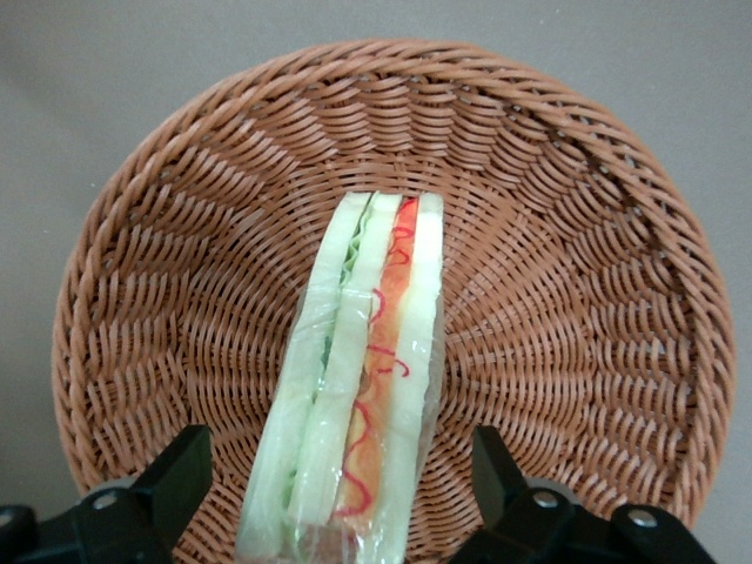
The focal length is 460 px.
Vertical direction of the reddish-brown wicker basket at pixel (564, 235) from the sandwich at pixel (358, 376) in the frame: up
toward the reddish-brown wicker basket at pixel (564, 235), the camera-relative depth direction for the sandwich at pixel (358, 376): farther
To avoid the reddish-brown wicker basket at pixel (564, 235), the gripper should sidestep left.
